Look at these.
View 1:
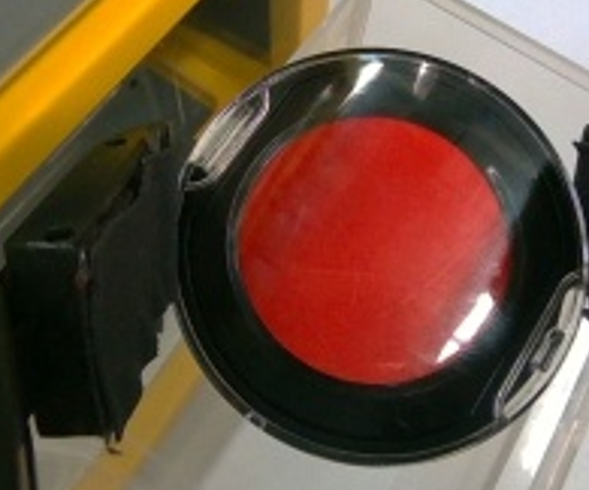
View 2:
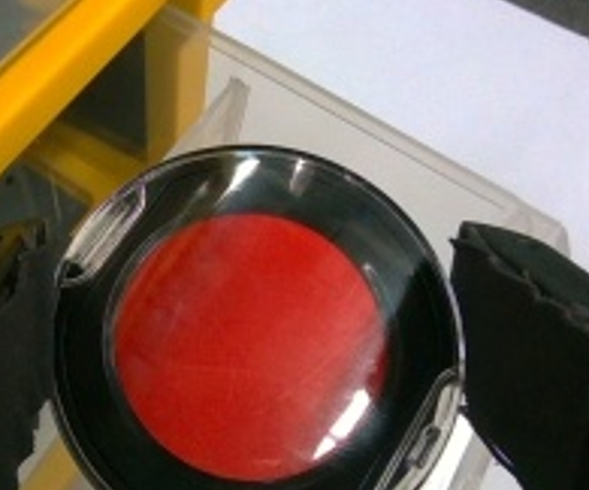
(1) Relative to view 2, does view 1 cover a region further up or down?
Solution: Down
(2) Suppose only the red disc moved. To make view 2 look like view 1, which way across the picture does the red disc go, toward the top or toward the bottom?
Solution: Toward the top
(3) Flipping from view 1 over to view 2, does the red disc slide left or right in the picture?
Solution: Left
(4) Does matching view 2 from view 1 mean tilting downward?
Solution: No
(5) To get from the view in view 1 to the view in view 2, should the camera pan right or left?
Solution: Right
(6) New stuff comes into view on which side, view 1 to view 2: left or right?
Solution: Right
